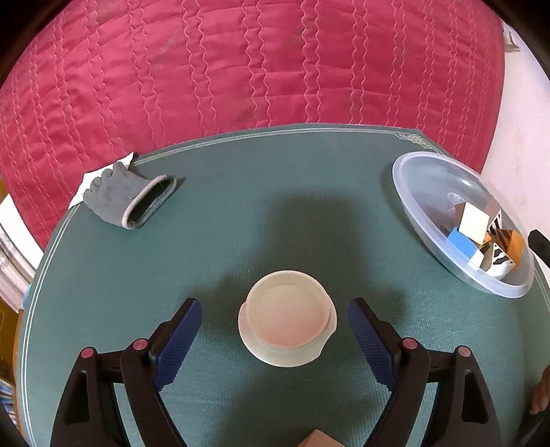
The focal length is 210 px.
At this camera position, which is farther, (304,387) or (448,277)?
(448,277)

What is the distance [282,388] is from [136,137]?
1.443 feet

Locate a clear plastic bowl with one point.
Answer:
(429, 179)

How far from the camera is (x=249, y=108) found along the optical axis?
327 mm

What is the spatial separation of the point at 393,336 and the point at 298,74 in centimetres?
40.4

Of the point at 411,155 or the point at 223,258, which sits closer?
the point at 223,258

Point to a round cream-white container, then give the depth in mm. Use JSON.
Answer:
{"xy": [287, 317], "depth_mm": 114}

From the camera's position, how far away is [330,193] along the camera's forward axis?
8.56 inches

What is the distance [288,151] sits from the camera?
0.281 metres

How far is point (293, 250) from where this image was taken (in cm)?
17.1

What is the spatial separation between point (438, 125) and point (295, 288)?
0.595 meters

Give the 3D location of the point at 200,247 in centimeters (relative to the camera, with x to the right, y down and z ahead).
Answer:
(-6.6, 0.6, 17.7)

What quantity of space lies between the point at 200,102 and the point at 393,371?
41.6 centimetres

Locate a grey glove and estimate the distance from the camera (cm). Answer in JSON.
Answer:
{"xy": [128, 197], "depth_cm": 21.4}

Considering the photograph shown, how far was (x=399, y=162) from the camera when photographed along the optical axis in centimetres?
19.8

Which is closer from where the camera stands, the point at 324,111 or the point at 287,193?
the point at 287,193

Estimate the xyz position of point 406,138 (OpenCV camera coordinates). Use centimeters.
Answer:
(26.6, -21.0, 33.5)

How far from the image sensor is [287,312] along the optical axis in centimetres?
11.6

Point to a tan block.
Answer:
(317, 439)

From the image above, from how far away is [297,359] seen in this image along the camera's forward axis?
0.110m

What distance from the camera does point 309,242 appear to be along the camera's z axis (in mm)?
176

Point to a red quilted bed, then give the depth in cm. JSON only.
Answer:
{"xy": [240, 69], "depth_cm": 27.0}
